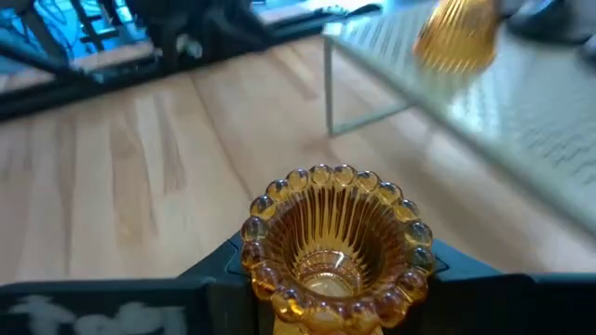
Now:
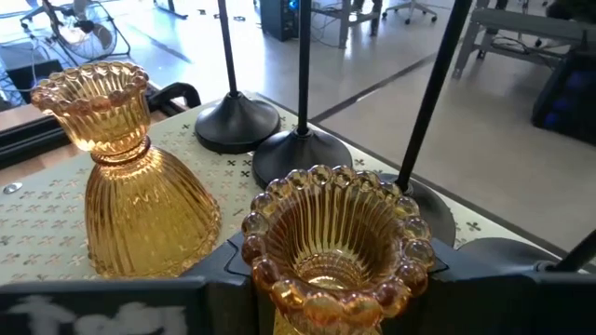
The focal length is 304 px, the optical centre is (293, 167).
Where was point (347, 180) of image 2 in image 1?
moved
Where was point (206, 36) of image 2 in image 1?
out of view
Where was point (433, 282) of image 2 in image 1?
on the gripper
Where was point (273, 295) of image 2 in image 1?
on the gripper
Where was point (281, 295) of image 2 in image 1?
moved
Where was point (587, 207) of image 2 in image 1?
out of view
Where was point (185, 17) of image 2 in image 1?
out of view
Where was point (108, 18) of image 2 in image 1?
out of view
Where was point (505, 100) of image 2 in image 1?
out of view
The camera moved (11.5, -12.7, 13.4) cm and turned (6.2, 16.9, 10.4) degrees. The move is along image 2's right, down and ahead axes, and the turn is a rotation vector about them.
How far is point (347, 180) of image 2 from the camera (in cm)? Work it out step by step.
Match in image 1: it moved, so can't triangulate
Depth ≈ 8.4 cm
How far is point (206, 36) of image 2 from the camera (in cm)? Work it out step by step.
Match in image 1: out of view, so can't triangulate
Depth ≈ 337.0 cm
